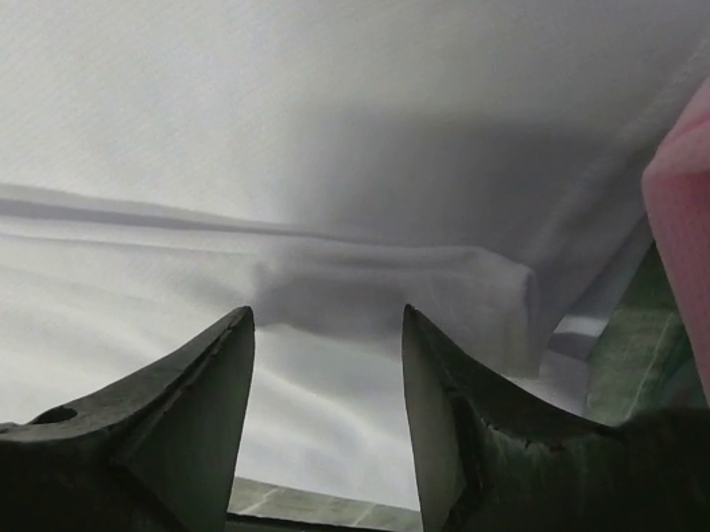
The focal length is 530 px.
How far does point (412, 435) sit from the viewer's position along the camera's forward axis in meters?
0.128

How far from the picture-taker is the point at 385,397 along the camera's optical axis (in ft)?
0.633

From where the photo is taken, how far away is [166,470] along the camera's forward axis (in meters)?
0.079

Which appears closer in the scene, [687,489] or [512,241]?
[687,489]

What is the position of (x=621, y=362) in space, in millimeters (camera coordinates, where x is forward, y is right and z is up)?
(172, 86, -31)

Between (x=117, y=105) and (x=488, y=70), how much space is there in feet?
0.301

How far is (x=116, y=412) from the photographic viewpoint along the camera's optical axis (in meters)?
0.077

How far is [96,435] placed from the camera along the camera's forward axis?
2.44 inches

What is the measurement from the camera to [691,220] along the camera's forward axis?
69mm

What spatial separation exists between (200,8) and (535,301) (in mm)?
112

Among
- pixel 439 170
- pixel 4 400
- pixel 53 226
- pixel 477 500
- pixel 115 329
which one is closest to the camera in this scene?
pixel 477 500

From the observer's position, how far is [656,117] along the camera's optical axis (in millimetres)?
124

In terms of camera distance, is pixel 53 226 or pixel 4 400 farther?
pixel 4 400

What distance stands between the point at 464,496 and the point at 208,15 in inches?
4.35

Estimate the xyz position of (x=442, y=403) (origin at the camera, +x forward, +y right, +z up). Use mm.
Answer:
(85, 14, -22)

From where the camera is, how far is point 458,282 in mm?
145

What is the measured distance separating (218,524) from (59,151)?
0.105 m

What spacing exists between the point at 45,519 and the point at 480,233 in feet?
0.394

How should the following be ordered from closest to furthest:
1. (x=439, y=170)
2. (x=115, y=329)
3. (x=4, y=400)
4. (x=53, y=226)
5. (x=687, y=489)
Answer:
(x=687, y=489) → (x=439, y=170) → (x=53, y=226) → (x=115, y=329) → (x=4, y=400)

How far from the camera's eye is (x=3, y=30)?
0.403ft

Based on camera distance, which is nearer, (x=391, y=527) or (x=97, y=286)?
(x=97, y=286)

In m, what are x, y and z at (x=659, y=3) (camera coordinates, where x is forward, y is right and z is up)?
(0.109, 0.063, 0.055)

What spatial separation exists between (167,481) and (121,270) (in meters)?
0.104
